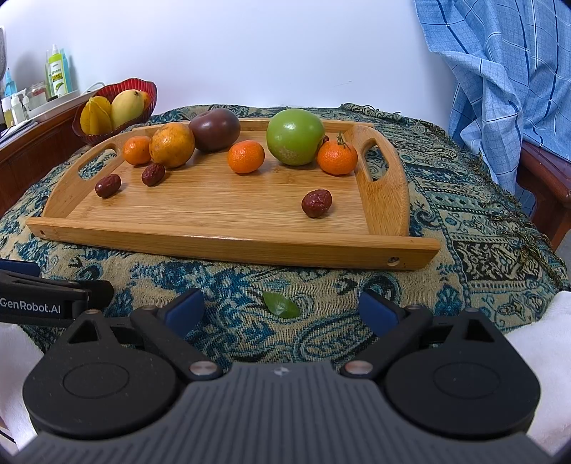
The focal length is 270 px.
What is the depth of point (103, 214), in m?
0.217
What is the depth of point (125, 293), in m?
0.162
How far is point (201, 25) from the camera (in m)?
0.524
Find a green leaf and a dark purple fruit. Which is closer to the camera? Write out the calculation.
Green leaf: pixel (284, 308), depth ≈ 15.5 cm
Dark purple fruit: pixel (215, 129), depth ≈ 28.6 cm
Comparison: 15.5 < 28.6
Answer: green leaf
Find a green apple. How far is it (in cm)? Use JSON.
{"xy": [294, 136], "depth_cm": 23.7}
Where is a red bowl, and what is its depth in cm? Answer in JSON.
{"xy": [111, 91], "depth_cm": 51.8}
